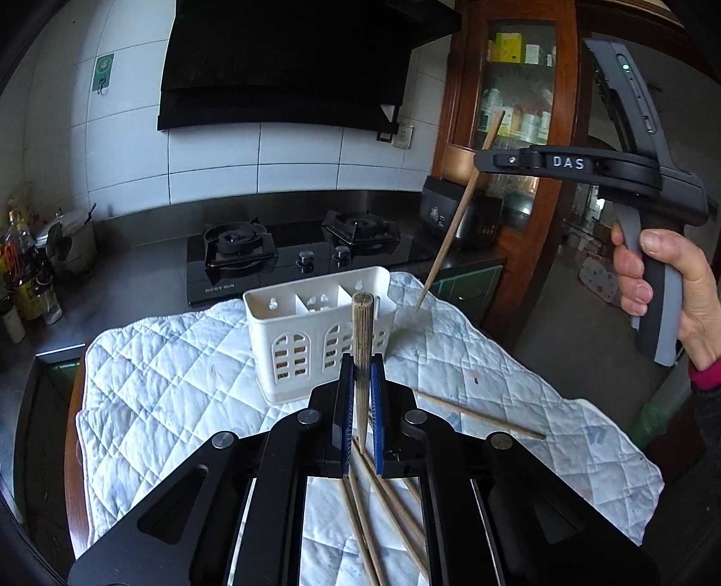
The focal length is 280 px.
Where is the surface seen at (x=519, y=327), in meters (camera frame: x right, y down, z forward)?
(0.780, 0.179, 1.227)

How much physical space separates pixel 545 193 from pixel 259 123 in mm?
1080

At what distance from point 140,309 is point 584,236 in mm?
6244

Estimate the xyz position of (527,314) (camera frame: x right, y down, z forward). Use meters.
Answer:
(0.815, 0.115, 1.207)

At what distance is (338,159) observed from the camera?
1.02 meters

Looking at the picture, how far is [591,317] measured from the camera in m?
2.31

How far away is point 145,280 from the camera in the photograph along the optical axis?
56.0cm

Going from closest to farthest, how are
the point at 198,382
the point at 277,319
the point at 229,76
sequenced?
the point at 277,319 → the point at 198,382 → the point at 229,76

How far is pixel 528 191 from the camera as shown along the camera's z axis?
0.97m

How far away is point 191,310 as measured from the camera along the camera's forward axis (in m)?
0.50

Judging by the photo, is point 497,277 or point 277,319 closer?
point 277,319

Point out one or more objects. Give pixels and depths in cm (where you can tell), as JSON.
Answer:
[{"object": "white slotted utensil holder", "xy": [298, 334], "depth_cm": 28.8}, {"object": "white quilted cloth", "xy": [171, 383], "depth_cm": 31.9}, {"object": "wooden chopstick", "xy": [362, 334]}, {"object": "wooden cabinet", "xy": [517, 90], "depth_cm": 83.5}]

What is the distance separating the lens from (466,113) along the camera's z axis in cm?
105.5

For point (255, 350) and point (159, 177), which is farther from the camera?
point (159, 177)

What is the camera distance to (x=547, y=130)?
0.80 metres

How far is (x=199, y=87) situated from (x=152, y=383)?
2.718ft

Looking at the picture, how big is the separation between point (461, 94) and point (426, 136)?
0.955 feet

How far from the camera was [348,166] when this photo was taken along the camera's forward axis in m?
1.06
